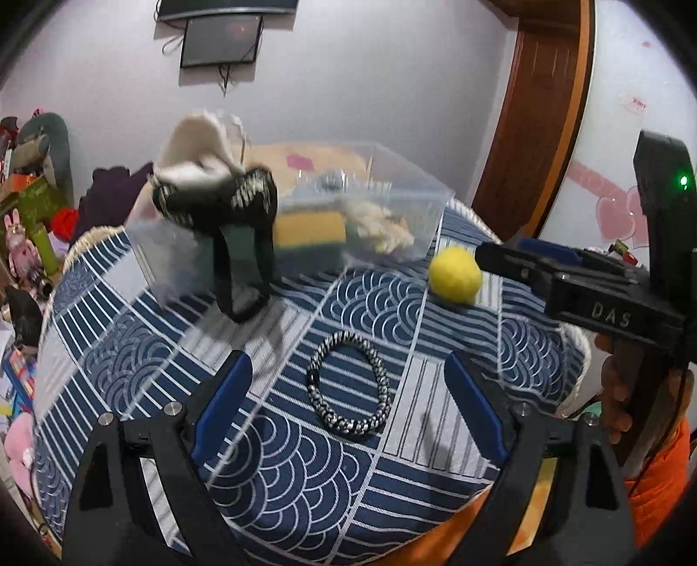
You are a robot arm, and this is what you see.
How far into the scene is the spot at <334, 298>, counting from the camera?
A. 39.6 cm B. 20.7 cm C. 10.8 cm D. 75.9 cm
B
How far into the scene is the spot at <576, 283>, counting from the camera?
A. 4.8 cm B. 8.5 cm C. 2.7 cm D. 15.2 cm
B
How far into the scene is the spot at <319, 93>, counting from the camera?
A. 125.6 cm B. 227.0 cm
A
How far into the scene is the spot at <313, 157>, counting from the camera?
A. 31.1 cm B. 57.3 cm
A
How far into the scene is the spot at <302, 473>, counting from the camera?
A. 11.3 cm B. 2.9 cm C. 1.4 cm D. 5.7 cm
A
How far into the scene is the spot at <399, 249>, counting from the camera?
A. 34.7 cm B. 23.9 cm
B
